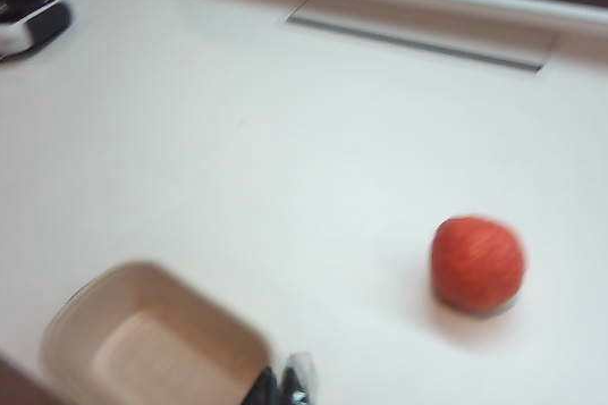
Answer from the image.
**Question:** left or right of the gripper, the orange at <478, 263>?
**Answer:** That's right.

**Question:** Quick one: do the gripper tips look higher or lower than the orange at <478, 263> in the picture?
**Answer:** The gripper tips are lower in the picture.

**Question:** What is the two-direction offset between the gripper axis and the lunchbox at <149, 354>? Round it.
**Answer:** It's 15 centimeters to the left and 27 centimeters down in the gripper's frame.

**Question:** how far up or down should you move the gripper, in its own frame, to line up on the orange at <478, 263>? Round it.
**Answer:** In the gripper frame, the vertical correction needed to align with the orange at <478, 263> is 17 centimeters down.

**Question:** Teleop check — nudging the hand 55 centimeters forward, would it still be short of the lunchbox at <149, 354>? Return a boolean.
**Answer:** false

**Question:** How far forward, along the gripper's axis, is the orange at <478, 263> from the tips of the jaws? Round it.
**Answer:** About 23 centimeters, forward only.

